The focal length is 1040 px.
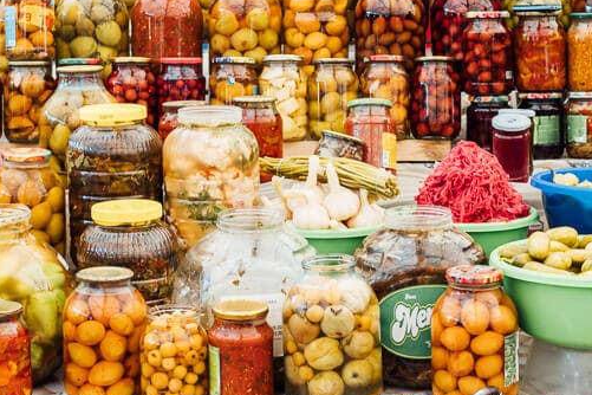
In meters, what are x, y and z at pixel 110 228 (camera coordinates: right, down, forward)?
(-0.33, 0.06, 1.86)

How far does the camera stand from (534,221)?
6.94 feet

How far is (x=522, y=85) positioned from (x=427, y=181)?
2.46 feet

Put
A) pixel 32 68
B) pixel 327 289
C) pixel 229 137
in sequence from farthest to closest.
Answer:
pixel 32 68 → pixel 229 137 → pixel 327 289

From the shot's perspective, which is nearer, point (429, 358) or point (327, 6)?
point (429, 358)

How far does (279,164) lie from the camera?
2.29 metres

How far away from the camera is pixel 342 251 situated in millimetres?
2054

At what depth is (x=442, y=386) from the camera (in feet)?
5.67

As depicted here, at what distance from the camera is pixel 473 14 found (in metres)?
2.65

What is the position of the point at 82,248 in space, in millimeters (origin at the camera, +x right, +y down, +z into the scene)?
(-386, 93, 1888)

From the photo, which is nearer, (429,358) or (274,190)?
(429,358)

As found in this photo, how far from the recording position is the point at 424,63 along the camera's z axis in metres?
2.62

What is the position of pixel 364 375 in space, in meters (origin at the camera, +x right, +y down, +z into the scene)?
(0.11, 0.29, 1.70)

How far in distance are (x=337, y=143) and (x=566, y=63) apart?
31.3 inches

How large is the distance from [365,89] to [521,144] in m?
0.41

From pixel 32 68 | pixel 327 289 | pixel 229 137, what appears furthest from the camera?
pixel 32 68

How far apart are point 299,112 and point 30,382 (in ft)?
3.57

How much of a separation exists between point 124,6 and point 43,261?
38.1 inches

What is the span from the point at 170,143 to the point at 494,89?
98 cm

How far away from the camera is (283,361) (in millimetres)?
1827

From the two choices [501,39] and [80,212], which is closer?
[80,212]

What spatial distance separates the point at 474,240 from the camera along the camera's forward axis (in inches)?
77.1

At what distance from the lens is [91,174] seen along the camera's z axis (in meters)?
2.05
